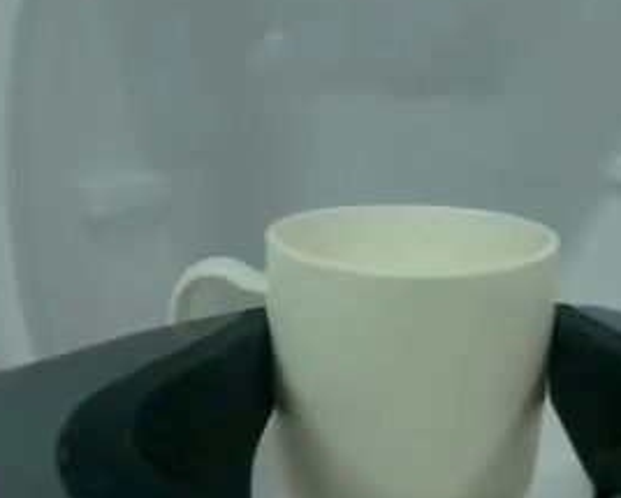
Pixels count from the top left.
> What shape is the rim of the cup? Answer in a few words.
Round
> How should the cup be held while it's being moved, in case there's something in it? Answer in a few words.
Upright, with a steady grip
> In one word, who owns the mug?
Unknown
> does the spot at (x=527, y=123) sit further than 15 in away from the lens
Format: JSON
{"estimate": false}
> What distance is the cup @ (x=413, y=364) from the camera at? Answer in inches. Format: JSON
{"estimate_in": 2.5}
